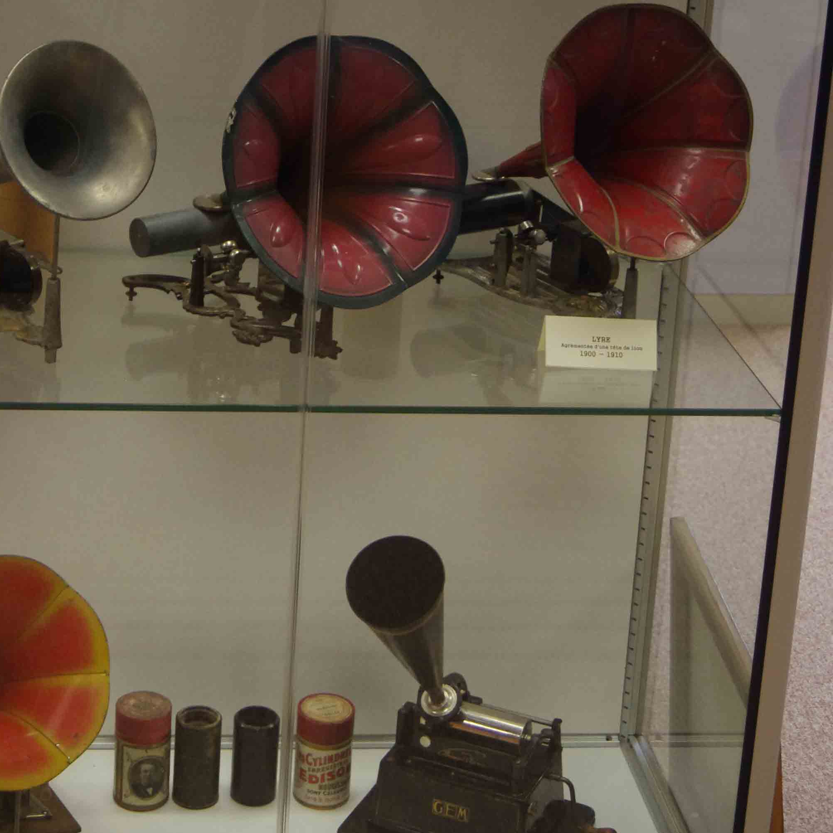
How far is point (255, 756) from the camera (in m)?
2.417
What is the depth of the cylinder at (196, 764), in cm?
243.3
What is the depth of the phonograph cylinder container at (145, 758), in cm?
242.7
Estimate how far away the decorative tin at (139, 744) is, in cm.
242.7
